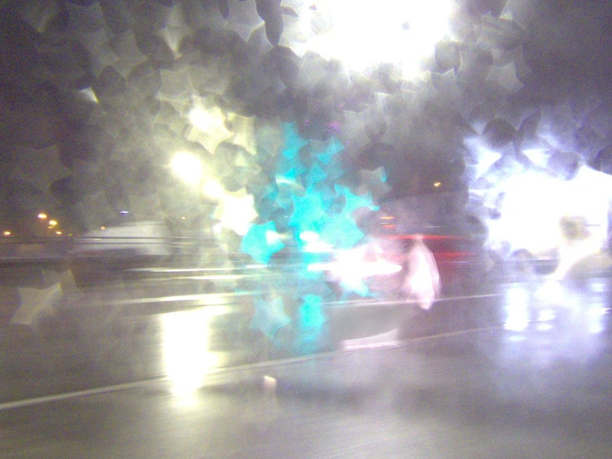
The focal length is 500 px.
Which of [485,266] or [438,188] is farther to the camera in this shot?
[438,188]

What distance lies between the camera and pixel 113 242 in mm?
16818

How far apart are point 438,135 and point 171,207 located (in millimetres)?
10559

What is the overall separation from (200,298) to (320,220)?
21.1 meters

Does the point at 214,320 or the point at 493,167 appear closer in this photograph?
the point at 214,320

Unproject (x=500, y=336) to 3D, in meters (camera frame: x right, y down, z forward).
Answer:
(2.76, 1.46, 7.04)

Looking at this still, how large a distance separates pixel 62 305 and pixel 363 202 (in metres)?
33.1

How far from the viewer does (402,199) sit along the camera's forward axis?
39036 mm

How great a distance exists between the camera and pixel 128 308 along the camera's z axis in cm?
935

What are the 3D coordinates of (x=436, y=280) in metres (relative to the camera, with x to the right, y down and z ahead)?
(3.30, 1.24, 12.53)

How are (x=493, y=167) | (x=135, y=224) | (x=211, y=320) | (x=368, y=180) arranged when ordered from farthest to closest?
(x=368, y=180), (x=493, y=167), (x=135, y=224), (x=211, y=320)

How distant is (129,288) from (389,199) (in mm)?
30319

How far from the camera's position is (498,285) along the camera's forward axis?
1371cm

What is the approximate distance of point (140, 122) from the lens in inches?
544

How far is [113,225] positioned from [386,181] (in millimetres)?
29022

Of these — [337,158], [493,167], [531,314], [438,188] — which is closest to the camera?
[531,314]

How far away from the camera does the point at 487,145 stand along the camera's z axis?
19.5m

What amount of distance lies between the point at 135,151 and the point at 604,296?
1203 cm

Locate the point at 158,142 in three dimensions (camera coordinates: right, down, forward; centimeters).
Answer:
(-384, -219, 1323)

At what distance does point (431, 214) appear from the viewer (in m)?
38.2

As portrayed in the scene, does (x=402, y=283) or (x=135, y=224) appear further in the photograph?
(x=135, y=224)

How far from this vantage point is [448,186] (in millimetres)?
38005

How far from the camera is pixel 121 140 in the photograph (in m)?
13.8
